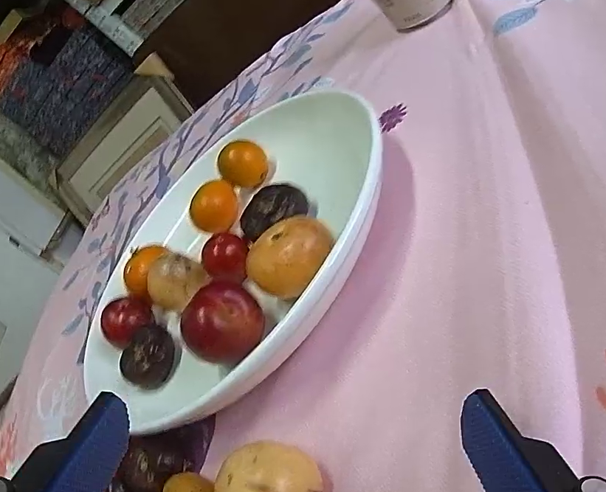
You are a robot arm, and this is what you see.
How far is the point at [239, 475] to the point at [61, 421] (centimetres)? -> 30.2 cm.
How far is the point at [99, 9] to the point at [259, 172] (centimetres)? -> 114.8 cm.
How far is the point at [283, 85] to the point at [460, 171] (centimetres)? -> 30.5 cm.
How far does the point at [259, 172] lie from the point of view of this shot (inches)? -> 13.0 in.
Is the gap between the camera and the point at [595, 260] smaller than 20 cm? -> Yes.
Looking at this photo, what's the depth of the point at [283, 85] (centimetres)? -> 46.8 cm.
